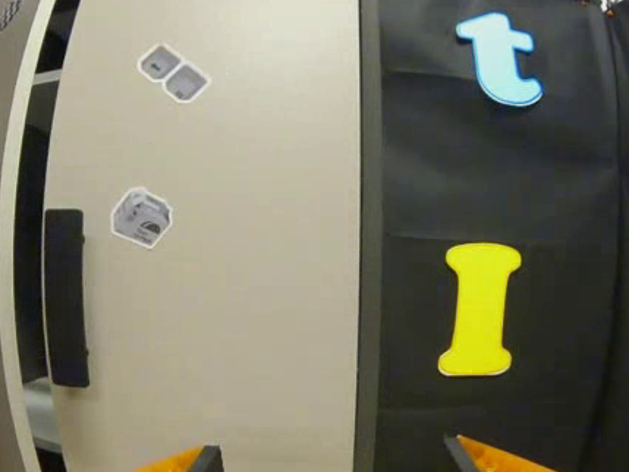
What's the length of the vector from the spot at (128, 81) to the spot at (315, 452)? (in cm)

41.0 cm

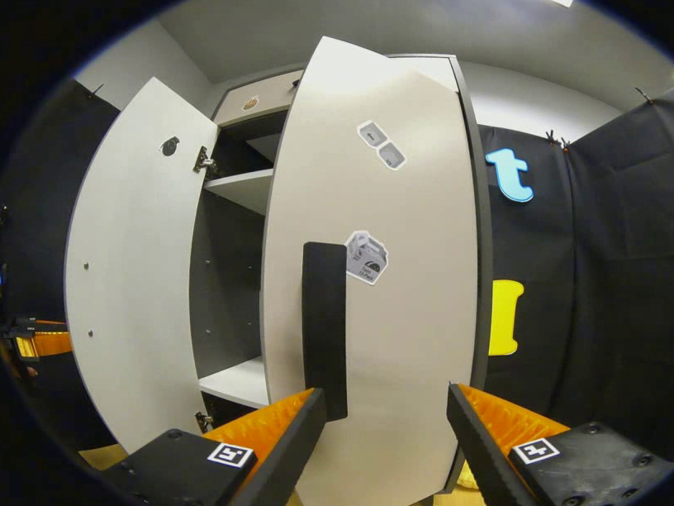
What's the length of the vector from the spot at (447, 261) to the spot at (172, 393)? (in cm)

52.3 cm

